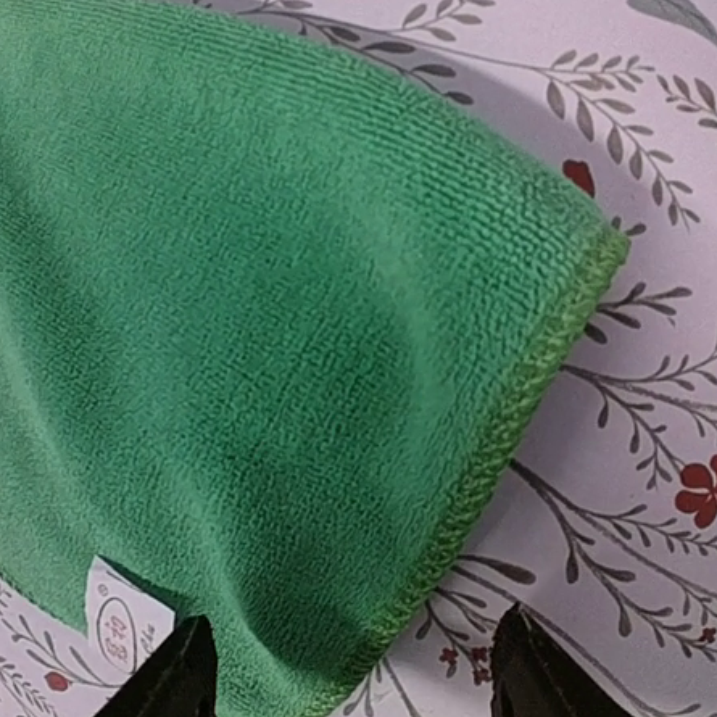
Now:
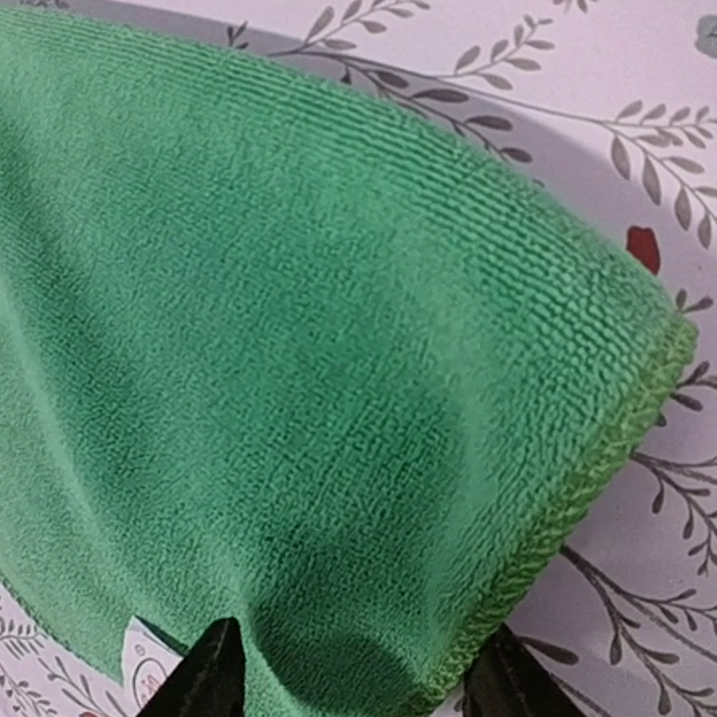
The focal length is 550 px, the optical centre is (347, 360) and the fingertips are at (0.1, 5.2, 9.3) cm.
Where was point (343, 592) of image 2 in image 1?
[303, 513]
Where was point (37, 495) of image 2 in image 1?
[1, 440]
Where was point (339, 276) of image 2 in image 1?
[293, 206]
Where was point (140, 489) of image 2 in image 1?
[103, 420]
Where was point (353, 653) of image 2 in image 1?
[315, 578]
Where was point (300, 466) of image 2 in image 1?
[258, 384]
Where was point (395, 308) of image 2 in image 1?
[344, 232]
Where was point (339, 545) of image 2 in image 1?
[297, 463]
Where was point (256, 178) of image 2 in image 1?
[217, 120]
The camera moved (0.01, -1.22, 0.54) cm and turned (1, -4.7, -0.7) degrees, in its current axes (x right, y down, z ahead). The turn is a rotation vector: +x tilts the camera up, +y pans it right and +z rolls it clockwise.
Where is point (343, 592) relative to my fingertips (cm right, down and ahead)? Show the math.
Same point in image 1: (303, 513)
Lens distortion: too large to triangulate
Estimated depth ~ 9.3 cm
Right of the camera ~ -0.1 cm
Down from the camera ~ 4.2 cm
From the fingertips = (right, down, depth) - fingertips = (-0.1, 4.2, 9.3) - (0.1, 5.2, 9.3) = (-0.2, -1.0, 0.0) cm
Is that point where the fingertips would close? yes
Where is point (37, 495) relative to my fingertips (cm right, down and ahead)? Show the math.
Same point in image 1: (1, 440)
Lens distortion: too large to triangulate
Estimated depth ~ 12.1 cm
Right of the camera ~ -7.8 cm
Down from the camera ~ 3.4 cm
From the fingertips = (right, down, depth) - fingertips = (-7.8, 3.4, 12.1) - (0.1, 5.2, 9.3) = (-7.9, -1.8, 2.8) cm
Is that point where the fingertips would close? no
